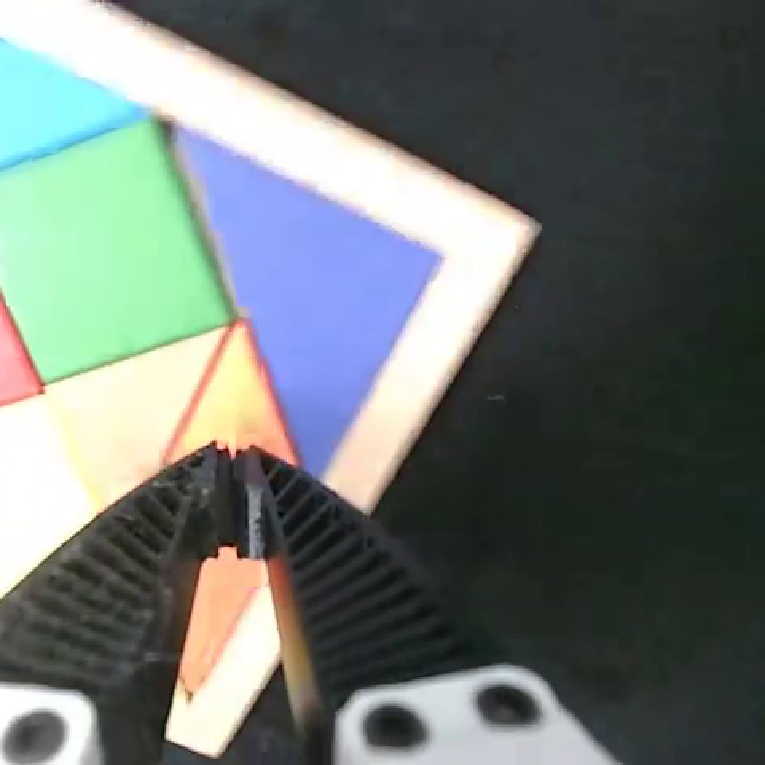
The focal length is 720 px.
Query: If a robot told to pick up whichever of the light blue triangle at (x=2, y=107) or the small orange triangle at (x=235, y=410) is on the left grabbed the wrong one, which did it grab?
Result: the small orange triangle
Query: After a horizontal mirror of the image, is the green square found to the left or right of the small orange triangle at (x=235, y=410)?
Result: right
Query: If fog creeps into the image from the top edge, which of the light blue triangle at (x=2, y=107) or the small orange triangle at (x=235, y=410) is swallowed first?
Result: the light blue triangle
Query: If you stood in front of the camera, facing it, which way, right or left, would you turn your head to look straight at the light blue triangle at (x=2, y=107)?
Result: right
